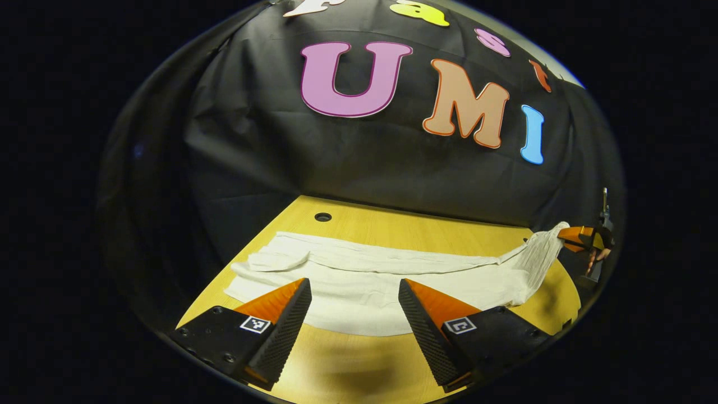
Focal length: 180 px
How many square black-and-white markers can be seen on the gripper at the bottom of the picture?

There are two square markers.

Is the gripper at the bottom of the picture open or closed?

Open

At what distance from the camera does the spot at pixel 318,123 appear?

Around 46.0cm.

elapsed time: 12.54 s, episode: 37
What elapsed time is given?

The elapsed time given is 12.54 s.

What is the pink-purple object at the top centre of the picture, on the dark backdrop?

It is a large letter U.

